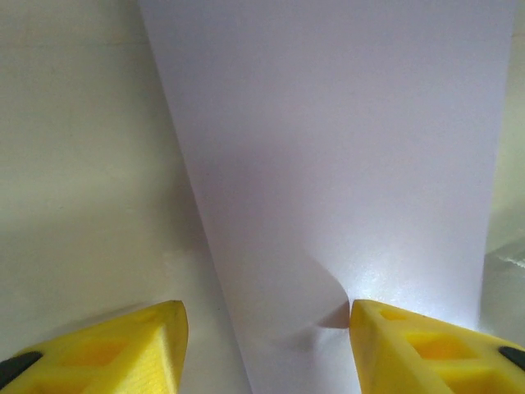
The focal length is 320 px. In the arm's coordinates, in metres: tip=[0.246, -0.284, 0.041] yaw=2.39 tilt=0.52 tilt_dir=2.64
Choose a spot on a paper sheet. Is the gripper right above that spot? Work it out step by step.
Paper sheet: pixel (338, 122)
Going straight down, the gripper lands at: (240, 283)
Error right in the image ≈ 0.030 m
Error up in the image ≈ 0.053 m
Image right, in the arm's axes = (cos(yaw), sin(yaw)) = (cos(2.39), sin(2.39)) = (-0.731, 0.683)
Image up, in the arm's axes = (-sin(yaw), cos(yaw)) = (-0.683, -0.731)
Move = error right × image right + error up × image up = 0.030 × (-0.731, 0.683) + 0.053 × (-0.683, -0.731) = (-0.058, -0.018) m
Goal = tip + move = (0.246, -0.284) + (-0.058, -0.018) = (0.188, -0.302) m
Length of the move = √((-0.058)² + (-0.018)²) = 0.061 m
Lined up (within 0.02 m)? 0.061 ≥ 0.02, so no
